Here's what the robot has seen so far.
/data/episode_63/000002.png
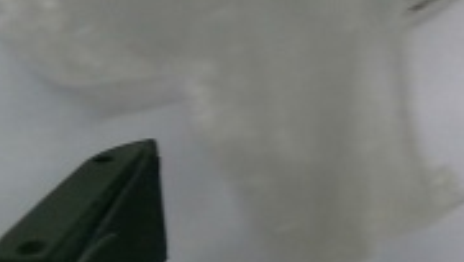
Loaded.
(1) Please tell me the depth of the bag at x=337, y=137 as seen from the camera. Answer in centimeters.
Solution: 15.9 cm
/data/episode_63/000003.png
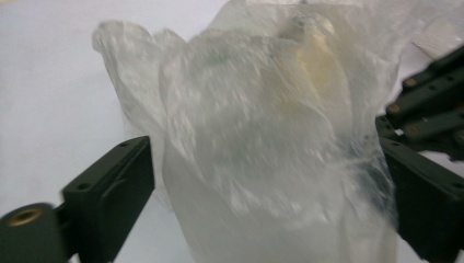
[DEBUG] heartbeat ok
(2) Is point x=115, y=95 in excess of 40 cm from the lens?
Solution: nope
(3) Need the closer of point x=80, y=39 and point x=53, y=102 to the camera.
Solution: point x=53, y=102
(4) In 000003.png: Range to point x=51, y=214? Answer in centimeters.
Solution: 5.8 cm
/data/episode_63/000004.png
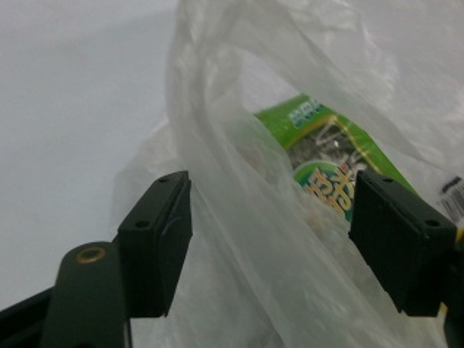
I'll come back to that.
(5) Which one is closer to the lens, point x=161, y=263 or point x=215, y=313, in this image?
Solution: point x=161, y=263
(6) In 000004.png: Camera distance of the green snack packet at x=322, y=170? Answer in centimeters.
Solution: 19.4 cm
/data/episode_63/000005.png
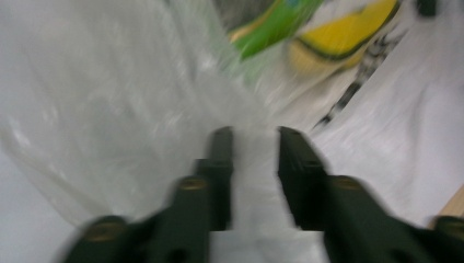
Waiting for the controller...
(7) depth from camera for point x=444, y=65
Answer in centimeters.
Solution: 24.7 cm
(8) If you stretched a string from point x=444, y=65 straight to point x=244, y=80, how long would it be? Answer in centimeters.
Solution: 23.5 cm
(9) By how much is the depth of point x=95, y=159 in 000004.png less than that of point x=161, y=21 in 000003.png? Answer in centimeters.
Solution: 13.1 cm
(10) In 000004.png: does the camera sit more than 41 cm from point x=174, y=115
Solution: nope
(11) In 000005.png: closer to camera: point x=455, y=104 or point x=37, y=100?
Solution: point x=37, y=100
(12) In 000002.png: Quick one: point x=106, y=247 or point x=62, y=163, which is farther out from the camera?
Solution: point x=62, y=163
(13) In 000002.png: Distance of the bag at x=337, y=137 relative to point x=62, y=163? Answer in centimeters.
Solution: 7.6 cm
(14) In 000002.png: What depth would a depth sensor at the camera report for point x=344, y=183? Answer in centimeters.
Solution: 15.2 cm
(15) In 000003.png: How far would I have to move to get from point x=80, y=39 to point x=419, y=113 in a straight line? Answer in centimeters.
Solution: 35.5 cm
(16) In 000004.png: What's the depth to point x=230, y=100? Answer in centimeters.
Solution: 21.4 cm
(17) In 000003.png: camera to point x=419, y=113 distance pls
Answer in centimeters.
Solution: 14.0 cm
